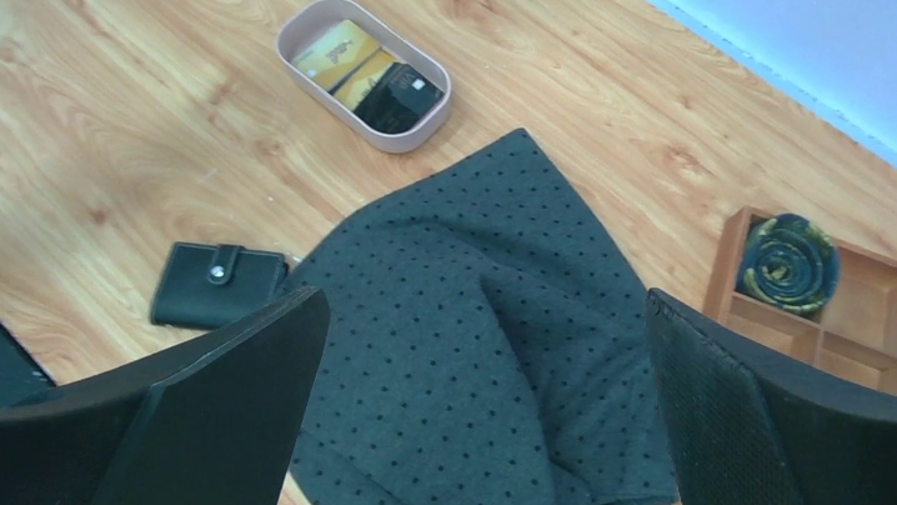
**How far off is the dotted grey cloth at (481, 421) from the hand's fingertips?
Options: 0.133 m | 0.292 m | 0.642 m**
0.292 m

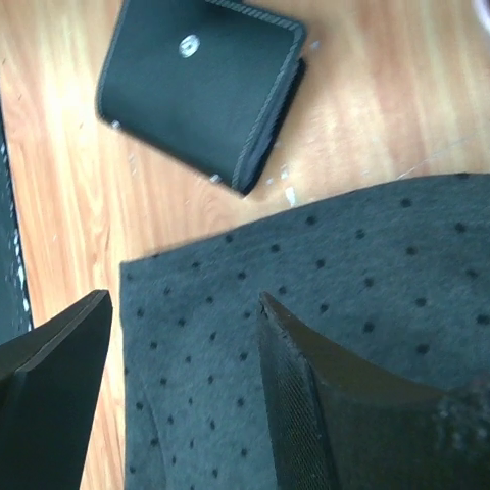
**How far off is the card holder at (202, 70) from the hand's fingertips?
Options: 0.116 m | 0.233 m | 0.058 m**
0.116 m

